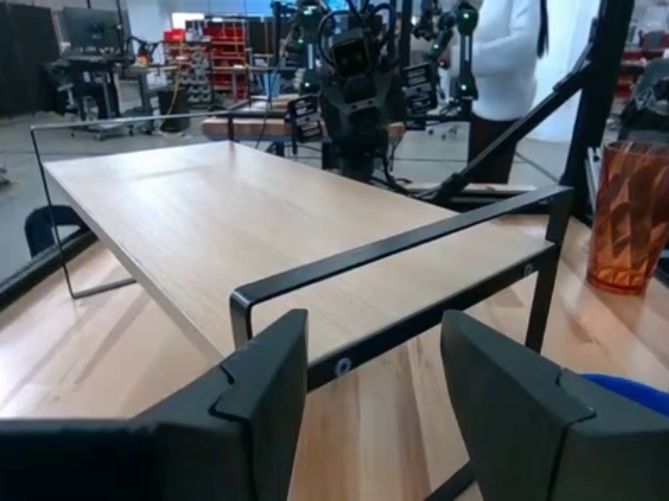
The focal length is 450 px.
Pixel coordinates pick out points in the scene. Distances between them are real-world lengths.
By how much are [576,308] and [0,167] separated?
504.0 centimetres

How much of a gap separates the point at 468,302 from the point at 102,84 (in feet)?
19.664

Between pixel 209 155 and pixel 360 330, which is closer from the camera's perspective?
pixel 360 330

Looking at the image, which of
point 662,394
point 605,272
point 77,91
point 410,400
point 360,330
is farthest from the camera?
point 77,91

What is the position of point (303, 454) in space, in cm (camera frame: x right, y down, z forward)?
(-2.1, 13.8, 30.4)

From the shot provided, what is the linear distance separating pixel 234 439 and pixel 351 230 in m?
0.224

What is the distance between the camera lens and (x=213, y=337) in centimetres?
16.9

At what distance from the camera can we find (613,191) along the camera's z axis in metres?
0.464

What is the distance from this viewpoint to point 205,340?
0.170 metres

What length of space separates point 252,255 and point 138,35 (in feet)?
18.678

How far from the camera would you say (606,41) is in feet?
2.071

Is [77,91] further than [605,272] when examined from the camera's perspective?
Yes

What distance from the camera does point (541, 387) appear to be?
2.66 inches

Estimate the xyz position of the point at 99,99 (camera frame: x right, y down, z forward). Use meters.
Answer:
(-2.725, -1.757, 5.261)

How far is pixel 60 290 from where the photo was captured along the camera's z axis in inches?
20.00

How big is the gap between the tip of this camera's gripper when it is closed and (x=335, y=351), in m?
0.055

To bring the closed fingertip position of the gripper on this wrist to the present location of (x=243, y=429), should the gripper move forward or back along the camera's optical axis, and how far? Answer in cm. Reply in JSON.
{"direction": "back", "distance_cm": 5.2}

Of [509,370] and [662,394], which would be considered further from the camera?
[662,394]

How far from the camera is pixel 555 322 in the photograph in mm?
453

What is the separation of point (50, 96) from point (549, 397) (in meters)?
6.206

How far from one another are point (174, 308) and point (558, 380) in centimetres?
16.0

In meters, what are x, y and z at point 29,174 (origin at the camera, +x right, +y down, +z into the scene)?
(-2.860, -0.714, 4.254)

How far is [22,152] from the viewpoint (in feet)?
15.648

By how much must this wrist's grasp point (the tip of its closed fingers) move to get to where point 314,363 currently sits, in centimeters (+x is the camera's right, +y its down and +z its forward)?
(-1.9, 1.9, 4.6)

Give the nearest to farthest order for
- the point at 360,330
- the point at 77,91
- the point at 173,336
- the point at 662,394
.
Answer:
1. the point at 360,330
2. the point at 662,394
3. the point at 173,336
4. the point at 77,91

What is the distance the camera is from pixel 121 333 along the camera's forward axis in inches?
17.05

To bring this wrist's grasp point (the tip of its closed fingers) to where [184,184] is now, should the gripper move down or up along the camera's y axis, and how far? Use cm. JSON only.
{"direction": "up", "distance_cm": 7.3}
